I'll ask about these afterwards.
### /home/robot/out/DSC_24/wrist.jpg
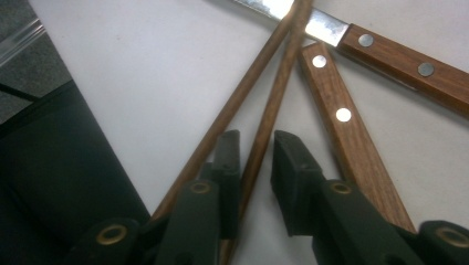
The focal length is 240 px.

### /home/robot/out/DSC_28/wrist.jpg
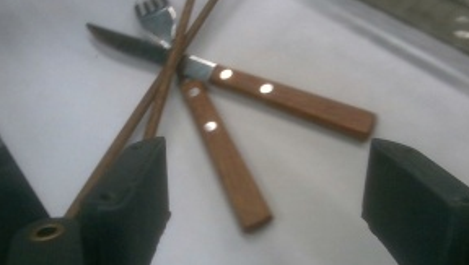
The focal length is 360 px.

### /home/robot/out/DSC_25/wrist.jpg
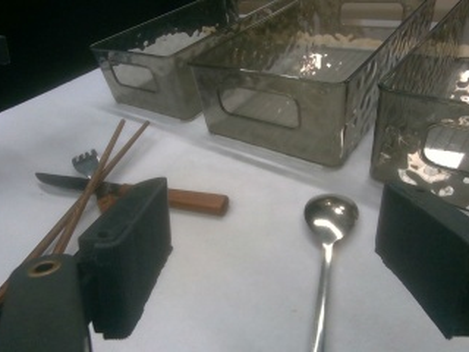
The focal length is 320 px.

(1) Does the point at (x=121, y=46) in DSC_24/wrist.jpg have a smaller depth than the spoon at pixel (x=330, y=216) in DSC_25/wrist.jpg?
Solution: yep
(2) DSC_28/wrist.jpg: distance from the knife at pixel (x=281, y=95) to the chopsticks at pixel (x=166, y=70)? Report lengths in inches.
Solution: 2.9 inches
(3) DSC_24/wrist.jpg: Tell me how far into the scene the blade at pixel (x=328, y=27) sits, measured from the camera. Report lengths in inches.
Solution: 4.5 inches
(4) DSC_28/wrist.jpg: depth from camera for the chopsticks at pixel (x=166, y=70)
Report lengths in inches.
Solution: 8.8 inches
